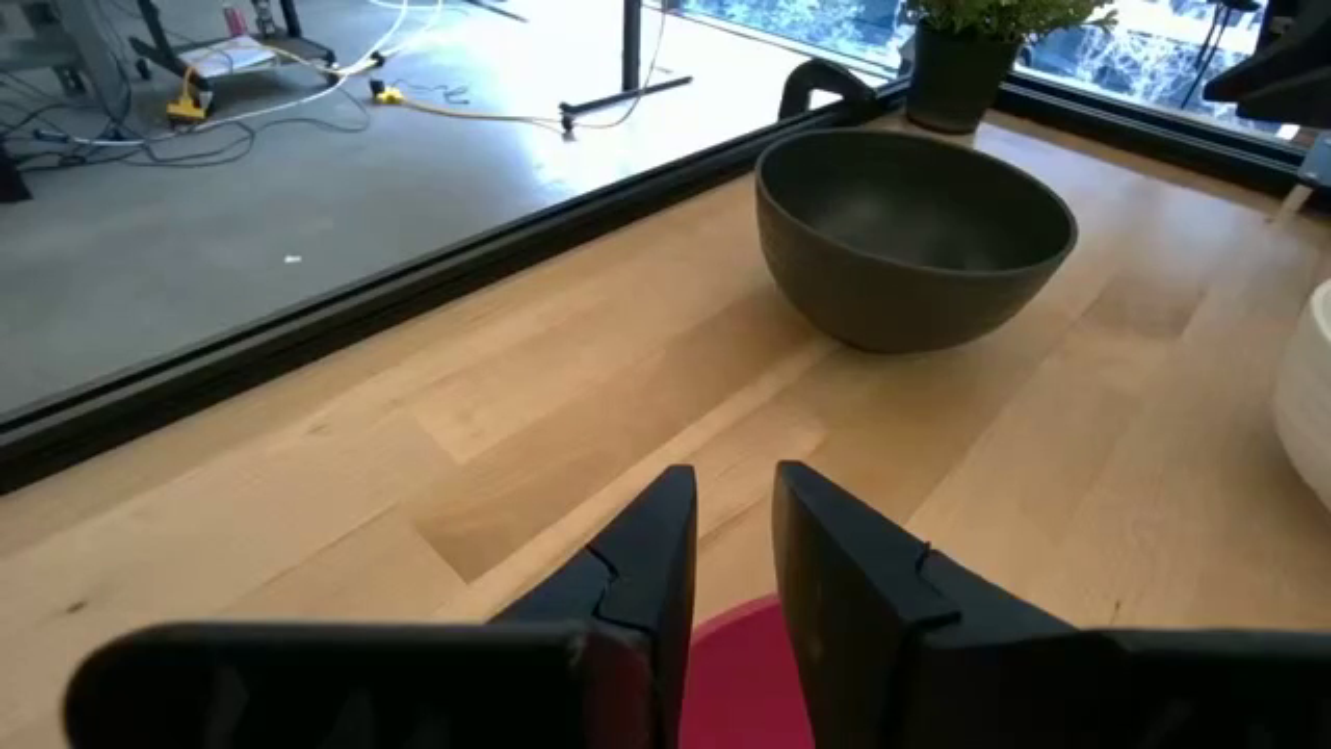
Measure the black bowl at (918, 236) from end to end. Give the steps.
Physical size ≈ 14.2 cm
Opposite edges: (762, 240), (1074, 240)
Apparent size = 1074 - 762 = 312 px
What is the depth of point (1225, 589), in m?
0.256
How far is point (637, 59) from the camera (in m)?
2.971
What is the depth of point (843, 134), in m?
0.377
